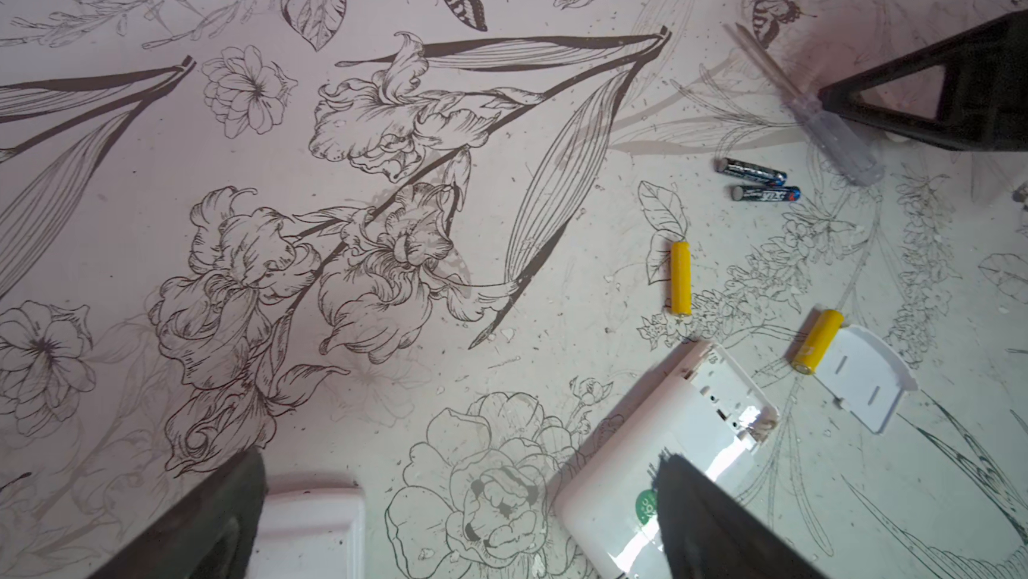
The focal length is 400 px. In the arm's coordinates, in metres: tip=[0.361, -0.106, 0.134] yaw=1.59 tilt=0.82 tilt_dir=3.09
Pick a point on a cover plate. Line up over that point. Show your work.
Cover plate: pixel (863, 380)
Where the gripper would land: (433, 440)
Error right in the image: about 0.259 m
Error up in the image: about 0.026 m
Image right, in the arm's axes = (cos(yaw), sin(yaw)) = (cos(1.59), sin(1.59)) = (-0.019, 1.000)
Image up, in the arm's axes = (-sin(yaw), cos(yaw)) = (-1.000, -0.019)
Move = error right * image right + error up * image up = 0.259 * (-0.019, 1.000) + 0.026 * (-1.000, -0.019) = (-0.031, 0.259) m
Goal = tip + move = (0.361, -0.106) + (-0.031, 0.259) = (0.330, 0.153) m
Length of the move = sqrt((-0.031)^2 + 0.259^2) = 0.261 m
Already lined up (within 0.02 m)? 0.261 >= 0.02, so no
